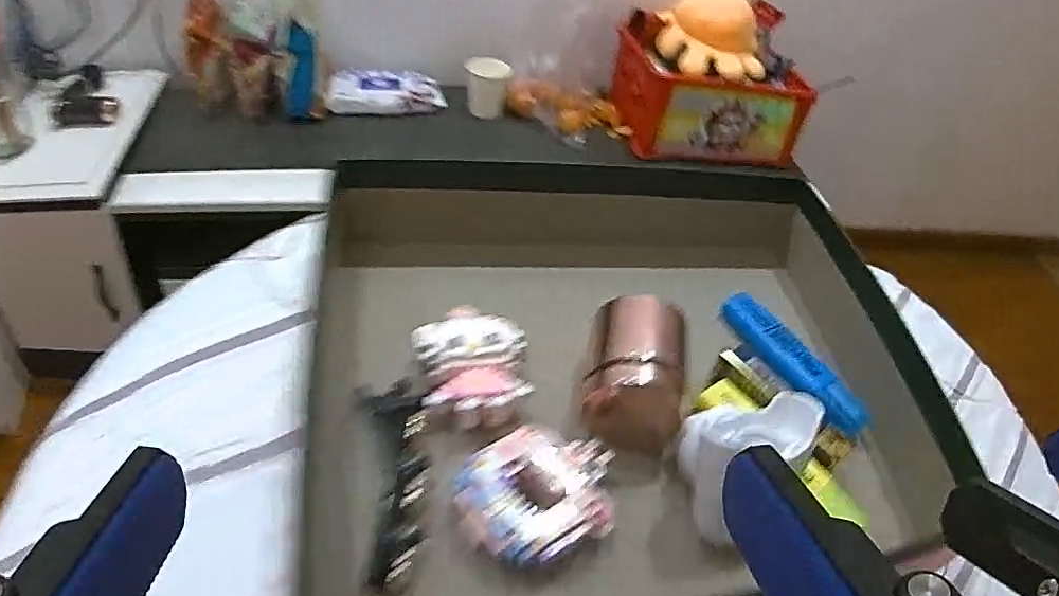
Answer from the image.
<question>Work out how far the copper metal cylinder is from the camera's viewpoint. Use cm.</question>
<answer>25.4 centimetres</answer>
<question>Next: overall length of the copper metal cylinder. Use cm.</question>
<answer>6.9 centimetres</answer>
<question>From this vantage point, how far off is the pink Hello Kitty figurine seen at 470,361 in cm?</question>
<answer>27.7 centimetres</answer>
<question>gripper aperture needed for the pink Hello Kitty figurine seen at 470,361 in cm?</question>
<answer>4.3 centimetres</answer>
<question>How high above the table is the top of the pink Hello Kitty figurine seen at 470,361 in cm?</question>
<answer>3.3 centimetres</answer>
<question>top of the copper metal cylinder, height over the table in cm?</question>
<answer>5.0 centimetres</answer>
